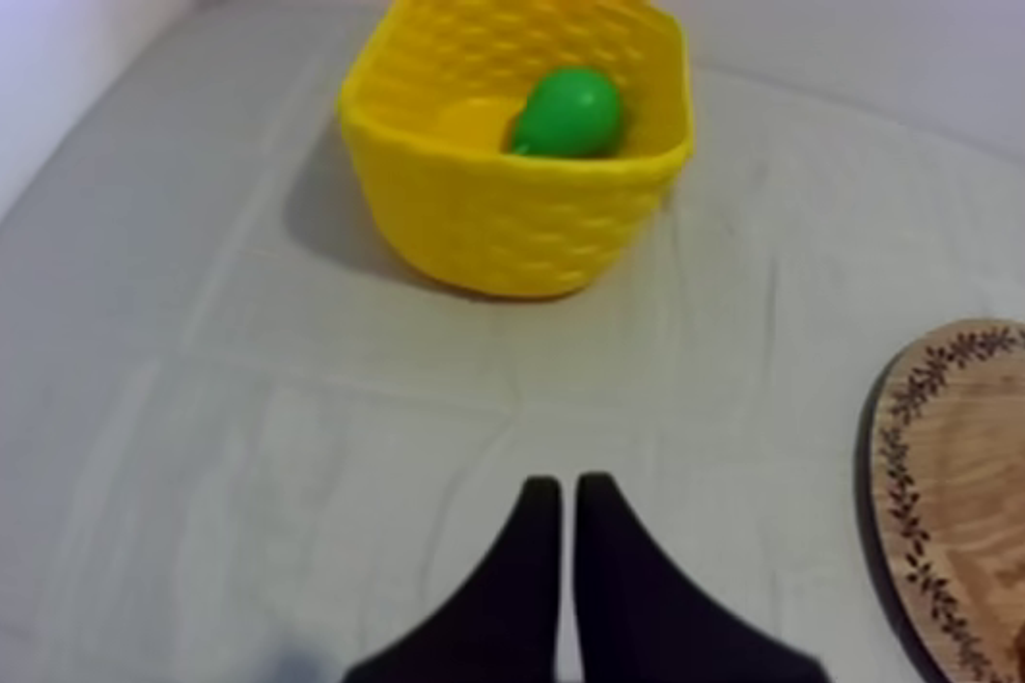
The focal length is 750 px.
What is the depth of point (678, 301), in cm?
47.8
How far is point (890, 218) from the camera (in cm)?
55.8
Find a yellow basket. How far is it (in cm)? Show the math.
Position in the image: (510, 224)
Edge pixels: (350, 148), (692, 148)
Apparent size = 692 − 350 = 342 px
Physical size ≈ 18.0 cm
Depth = focal length × physical size ÷ apparent size = 750 × 18.0 ÷ 342 = 39.5 cm
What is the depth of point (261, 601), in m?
0.33
